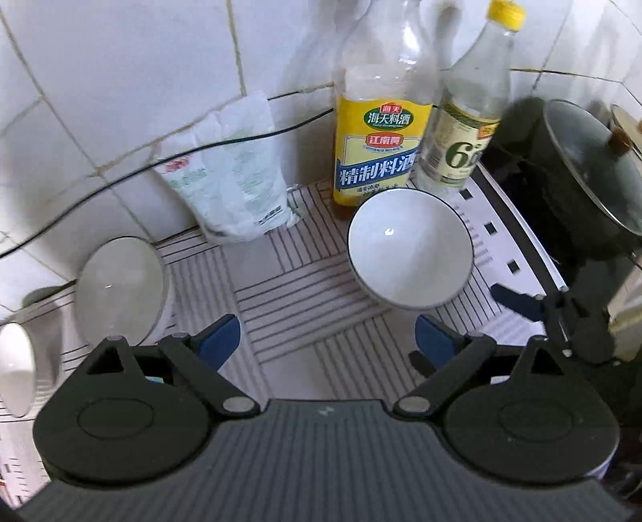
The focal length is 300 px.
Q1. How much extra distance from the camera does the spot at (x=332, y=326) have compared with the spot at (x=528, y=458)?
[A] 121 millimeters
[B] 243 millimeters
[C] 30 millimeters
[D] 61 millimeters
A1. B

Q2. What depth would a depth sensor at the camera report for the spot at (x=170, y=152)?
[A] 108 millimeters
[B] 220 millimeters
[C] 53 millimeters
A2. B

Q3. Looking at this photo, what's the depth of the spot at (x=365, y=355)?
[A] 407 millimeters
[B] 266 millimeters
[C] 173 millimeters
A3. B

